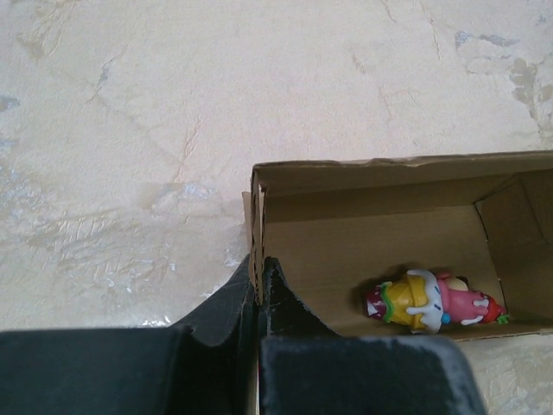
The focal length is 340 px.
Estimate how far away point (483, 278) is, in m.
0.238
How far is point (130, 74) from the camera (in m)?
0.281
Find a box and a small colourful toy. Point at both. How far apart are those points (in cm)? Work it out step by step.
Box: pixel (344, 226), depth ≈ 24.5 cm
Small colourful toy: pixel (423, 302), depth ≈ 19.4 cm
Offset across the image ≈ 5.5 cm
Depth offset = 24.5 − 19.4 = 5.1 cm
Straight-line distance = √(offset across the image² + depth offset²) = √(5.5² + 5.1²) = 7.5 cm
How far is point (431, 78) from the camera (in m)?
0.313
